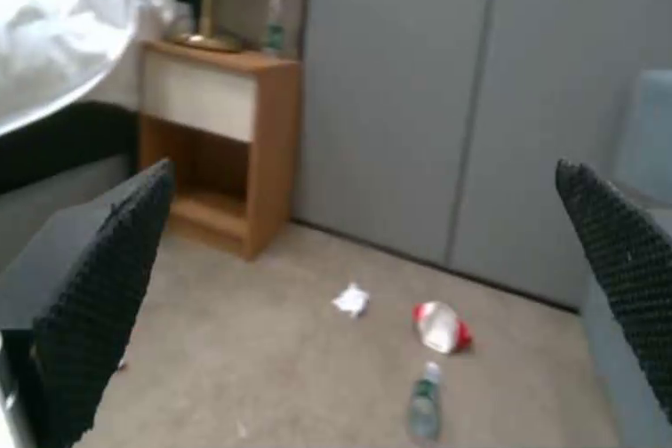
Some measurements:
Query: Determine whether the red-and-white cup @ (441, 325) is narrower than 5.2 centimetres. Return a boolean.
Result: False
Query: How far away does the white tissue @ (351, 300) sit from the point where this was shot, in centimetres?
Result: 115.3 centimetres.
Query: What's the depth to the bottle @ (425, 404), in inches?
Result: 31.9 inches.
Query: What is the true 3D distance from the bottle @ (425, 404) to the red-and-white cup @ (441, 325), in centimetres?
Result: 25.4 centimetres.
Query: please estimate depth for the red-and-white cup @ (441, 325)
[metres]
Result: 1.044 metres.
